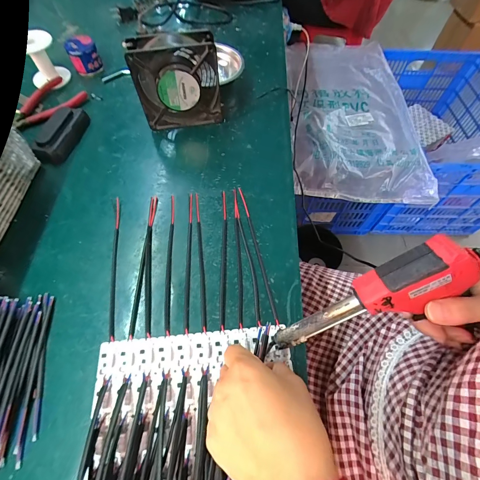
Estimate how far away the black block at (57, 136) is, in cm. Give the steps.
Opposite edges: (80, 108), (41, 162)
True size: about 10.5 cm
Apparent size = sqrt((80 - 41)^2 + (162 - 108)^2) = 67 px
Focal length: about 270 px
Depth = focal length * true size / apparent size = 270 * 10.5 / 67 = 42.3 cm
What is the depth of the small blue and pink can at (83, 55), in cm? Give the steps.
Opposite edges: (74, 35), (93, 75)
True size: about 8.1 cm
Apparent size = sqrt((93 - 74)^2 + (75 - 35)^2) = 44 px
Depth = focal length * true size / apparent size = 270 * 8.1 / 44 = 49.7 cm
